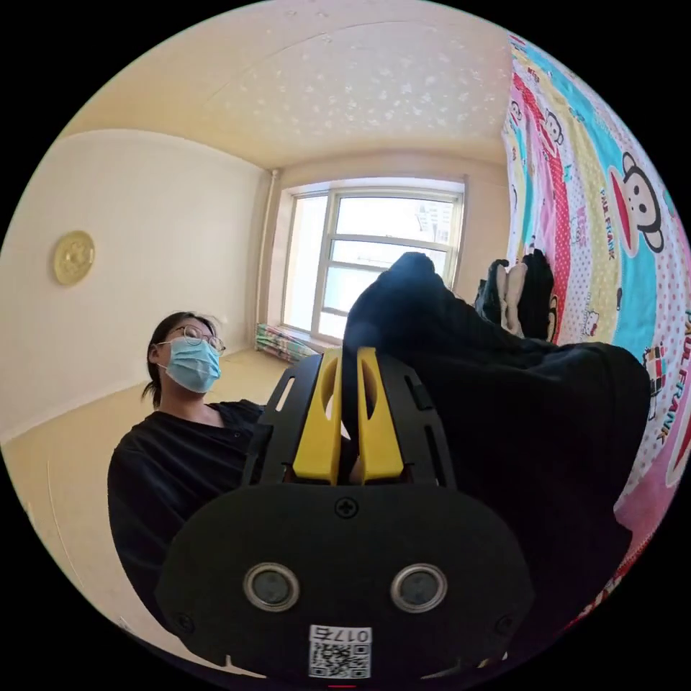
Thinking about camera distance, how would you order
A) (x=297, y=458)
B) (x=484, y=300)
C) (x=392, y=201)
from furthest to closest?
(x=392, y=201), (x=484, y=300), (x=297, y=458)

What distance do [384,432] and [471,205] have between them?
5.453 ft

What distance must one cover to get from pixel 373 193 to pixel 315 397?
6.782 feet

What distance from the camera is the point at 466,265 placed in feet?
3.804

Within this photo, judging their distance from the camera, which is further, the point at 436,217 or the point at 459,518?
the point at 436,217

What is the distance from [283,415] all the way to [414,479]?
5.4cm

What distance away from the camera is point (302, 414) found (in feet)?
0.252

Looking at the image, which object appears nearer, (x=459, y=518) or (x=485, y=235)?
(x=459, y=518)

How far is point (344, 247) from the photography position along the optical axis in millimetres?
1788

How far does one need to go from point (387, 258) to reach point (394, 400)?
1.790m

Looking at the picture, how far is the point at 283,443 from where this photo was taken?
6.6cm

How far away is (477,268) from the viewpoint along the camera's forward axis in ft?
3.689

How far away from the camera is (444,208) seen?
4.239 ft

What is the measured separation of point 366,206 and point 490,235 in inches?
44.66

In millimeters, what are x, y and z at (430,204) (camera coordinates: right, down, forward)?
(711, -1251, 1338)

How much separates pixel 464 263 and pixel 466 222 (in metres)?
0.308

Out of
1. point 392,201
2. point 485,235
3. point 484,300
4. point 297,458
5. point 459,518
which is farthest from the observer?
point 392,201

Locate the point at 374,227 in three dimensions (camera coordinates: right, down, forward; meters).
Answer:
(0.261, -1.135, 1.607)

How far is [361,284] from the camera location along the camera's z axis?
1.796 meters

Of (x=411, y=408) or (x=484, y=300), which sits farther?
(x=484, y=300)

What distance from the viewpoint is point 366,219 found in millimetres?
1622

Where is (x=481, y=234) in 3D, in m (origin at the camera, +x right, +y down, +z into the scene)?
(0.924, -0.803, 1.042)

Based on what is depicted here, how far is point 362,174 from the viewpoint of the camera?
1312 millimetres
